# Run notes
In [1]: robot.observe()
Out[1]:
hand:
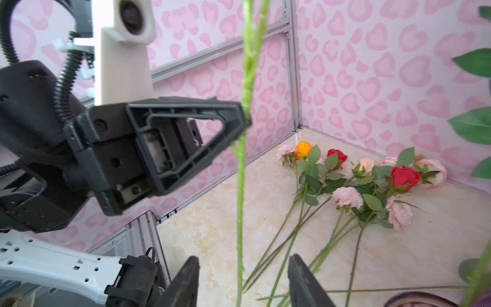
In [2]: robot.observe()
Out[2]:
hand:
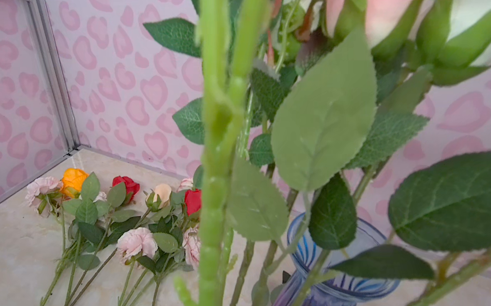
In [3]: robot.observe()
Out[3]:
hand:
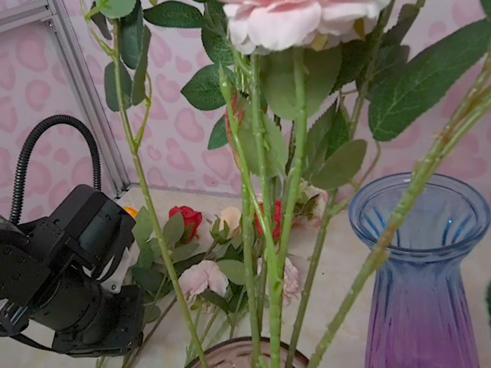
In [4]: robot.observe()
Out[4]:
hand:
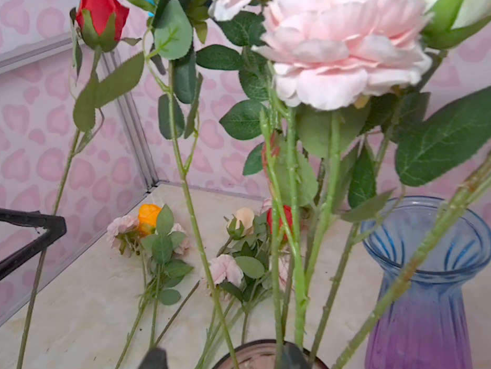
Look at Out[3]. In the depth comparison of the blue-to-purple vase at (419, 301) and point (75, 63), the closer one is the blue-to-purple vase at (419, 301).
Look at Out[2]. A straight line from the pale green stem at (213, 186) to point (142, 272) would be 46.8 cm long.
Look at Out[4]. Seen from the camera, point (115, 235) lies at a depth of 69.1 cm.
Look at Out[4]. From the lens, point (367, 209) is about 19.4 cm away.
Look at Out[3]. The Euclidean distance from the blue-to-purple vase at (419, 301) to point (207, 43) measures 24.3 cm.
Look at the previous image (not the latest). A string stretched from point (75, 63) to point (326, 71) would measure 77.0 cm.
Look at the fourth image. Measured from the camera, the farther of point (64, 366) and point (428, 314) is point (64, 366).
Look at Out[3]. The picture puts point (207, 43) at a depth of 27.7 cm.
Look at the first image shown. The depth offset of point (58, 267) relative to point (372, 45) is -23.5 cm.
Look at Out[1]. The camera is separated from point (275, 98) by 83.0 cm.
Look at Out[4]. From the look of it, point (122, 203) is 94.2 cm from the camera.
